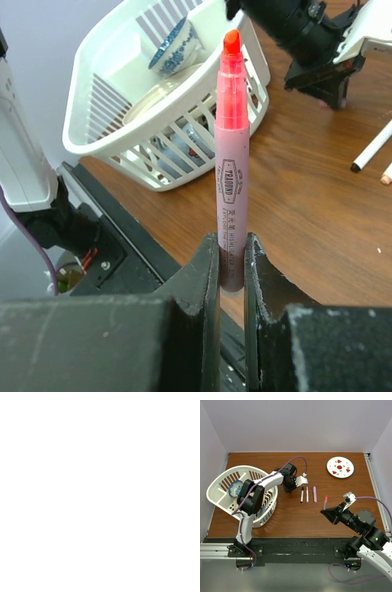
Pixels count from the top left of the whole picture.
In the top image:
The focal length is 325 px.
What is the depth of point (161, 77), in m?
0.641
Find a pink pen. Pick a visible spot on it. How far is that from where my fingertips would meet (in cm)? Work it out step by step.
Where the fingertips would meet: at (232, 241), depth ≈ 14.9 cm
Pink pen: at (229, 157), depth ≈ 10.2 cm
Ahead = object depth − fingertip depth = 10.2 − 14.9 = -4.7 cm
Right of the fingertips ≈ -0.1 cm
Down from the fingertips ≈ -3.2 cm
Straight-line distance = √(ahead² + right² + down²) = √((-4.7)² + (-0.1)² + (-3.2)²) = 5.7 cm
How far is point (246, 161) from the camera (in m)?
0.105
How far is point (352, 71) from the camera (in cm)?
34.3
